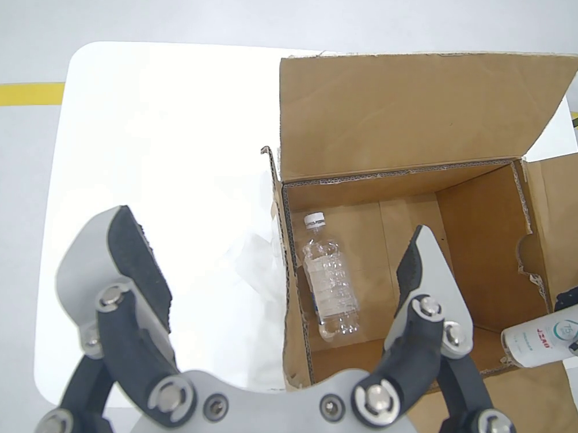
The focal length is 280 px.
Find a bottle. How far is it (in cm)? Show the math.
Location: (337, 309)
Opposite edges: (313, 213), (343, 335)
Span in pixels = √((343 - 313)² + (335 - 213)²) = 126 px
Physical span ≈ 17.7 cm
Depth = focal length · physical span / span in pixels = 280 · 17.7 / 126 = 39.3 cm
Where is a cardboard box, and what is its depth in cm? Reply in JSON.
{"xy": [388, 145], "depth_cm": 28.0}
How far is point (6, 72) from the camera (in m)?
1.06
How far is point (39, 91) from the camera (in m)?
1.07
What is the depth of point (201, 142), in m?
0.46
